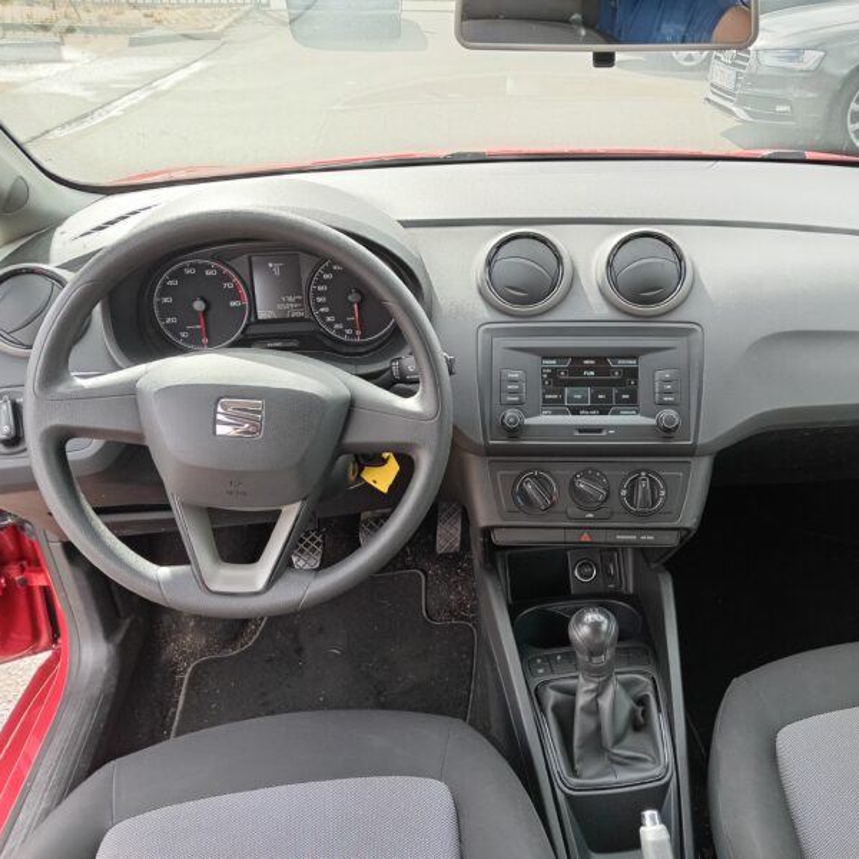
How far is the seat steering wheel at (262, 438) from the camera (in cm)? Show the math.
Edges: (22, 412), (453, 412)
Real size ≈ 40.0 cm
Size in pixels = 453 - 22 = 431 px
Focal length ≈ 830 px
Distance = focal length * real size / size in pixels = 830 * 40.0 / 431 = 77.0 cm
